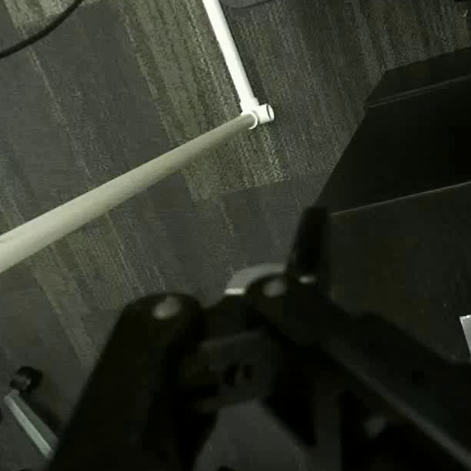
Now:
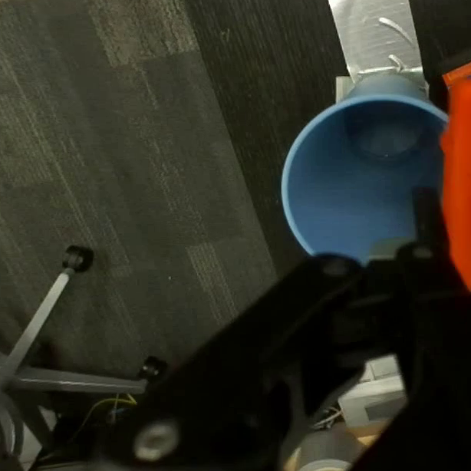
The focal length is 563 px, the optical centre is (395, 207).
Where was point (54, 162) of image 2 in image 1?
[139, 286]
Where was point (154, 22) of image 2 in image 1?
[233, 160]
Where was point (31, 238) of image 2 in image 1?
hidden
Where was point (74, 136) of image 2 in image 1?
[158, 263]
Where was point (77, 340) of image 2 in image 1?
hidden
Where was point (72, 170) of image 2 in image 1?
[154, 294]
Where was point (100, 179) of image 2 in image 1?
hidden
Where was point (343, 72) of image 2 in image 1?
out of view
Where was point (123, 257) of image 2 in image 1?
hidden
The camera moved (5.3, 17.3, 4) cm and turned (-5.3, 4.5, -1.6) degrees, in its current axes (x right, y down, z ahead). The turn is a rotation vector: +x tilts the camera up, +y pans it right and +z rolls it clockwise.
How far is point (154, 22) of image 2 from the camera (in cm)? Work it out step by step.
Match in image 1: (233, 160)
Lens distortion: small
Corrected for the turn = (233, 160) rotated by (5.3, -4.5, 1.6) degrees = (184, 100)
Shift in y = 100 - 22 = 78 px
Pixels from centre = 100 - 207 = -107 px
Depth = (focal length * move down - pixels from centre * move ahead) / shift = (563 * 17.3 - (-107) * 4) / 78 = (9739.9 - (-428)) / 78 = 10167.9 / 78 = 130.4 cm
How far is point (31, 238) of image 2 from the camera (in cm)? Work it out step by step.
Match in image 1: hidden, so can't triangulate
Estimated depth ~ 153.5 cm
